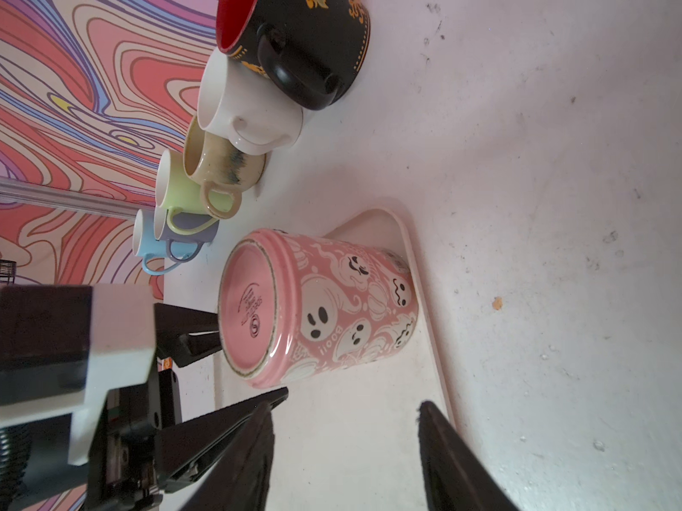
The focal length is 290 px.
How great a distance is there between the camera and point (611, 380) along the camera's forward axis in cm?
14.0

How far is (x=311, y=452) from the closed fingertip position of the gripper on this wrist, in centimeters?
23.5

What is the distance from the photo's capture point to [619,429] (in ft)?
0.45

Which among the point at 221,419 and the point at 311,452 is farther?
the point at 311,452

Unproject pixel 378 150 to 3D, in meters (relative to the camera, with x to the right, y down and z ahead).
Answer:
(0.034, -0.091, 0.262)

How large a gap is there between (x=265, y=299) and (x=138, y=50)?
1.626 ft

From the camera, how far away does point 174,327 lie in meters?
0.19

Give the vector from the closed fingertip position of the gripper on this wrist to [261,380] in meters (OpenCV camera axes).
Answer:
(-0.040, 0.011, 0.054)

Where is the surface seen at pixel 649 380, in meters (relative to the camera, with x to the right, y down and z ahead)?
(0.142, 0.053, 0.132)

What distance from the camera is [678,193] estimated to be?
0.427ft

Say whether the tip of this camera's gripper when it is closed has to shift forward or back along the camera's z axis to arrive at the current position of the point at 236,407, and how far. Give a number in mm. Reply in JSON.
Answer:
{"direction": "forward", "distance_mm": 79}

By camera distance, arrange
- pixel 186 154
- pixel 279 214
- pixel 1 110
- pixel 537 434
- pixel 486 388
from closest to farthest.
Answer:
pixel 537 434, pixel 486 388, pixel 279 214, pixel 186 154, pixel 1 110

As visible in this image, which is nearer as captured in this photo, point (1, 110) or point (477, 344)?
point (477, 344)

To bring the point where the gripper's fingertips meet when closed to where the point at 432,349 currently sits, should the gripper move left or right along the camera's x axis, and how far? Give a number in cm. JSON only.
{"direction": "right", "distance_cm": 6.5}

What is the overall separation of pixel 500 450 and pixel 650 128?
0.18m

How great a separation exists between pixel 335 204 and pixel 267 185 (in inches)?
5.90

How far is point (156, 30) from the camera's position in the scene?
40.8 centimetres

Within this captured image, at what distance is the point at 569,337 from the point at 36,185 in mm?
1005

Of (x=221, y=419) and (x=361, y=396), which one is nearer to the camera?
(x=221, y=419)

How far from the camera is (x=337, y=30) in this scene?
0.26 metres

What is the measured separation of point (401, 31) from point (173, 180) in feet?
1.10

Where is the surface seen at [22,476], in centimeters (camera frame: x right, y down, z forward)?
(-15.7, 10.3, 14.1)

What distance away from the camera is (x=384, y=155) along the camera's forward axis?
25.6 centimetres

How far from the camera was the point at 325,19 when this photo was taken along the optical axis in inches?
9.66

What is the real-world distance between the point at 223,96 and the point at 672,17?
1.013 feet

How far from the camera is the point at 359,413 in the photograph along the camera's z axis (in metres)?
0.25

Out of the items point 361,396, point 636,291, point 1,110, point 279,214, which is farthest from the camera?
point 1,110
